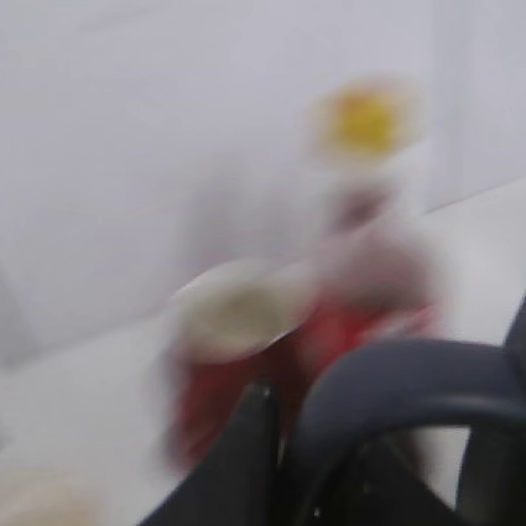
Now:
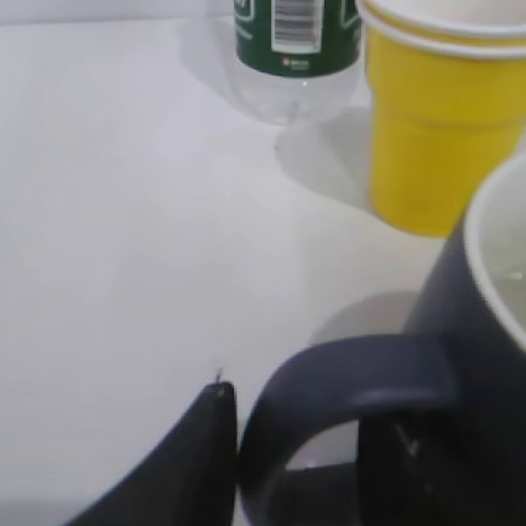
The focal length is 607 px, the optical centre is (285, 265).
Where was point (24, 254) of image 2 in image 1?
out of view
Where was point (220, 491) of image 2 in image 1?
on the gripper
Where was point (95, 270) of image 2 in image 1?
out of view
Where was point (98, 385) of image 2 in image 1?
out of view
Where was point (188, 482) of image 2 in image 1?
on the gripper
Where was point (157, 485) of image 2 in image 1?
on the gripper
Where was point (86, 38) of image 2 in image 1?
out of view
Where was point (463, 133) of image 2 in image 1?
out of view
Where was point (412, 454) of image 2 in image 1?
on the gripper
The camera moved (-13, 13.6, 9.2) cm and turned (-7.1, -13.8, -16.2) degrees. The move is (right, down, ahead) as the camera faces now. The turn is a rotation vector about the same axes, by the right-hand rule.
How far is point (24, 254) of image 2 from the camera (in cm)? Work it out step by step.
Match in image 1: out of view, so can't triangulate
Depth ≈ 21.7 cm
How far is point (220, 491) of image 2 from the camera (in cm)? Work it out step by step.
Match in image 1: it moves with the camera, so can't triangulate
Depth ≈ 9.8 cm
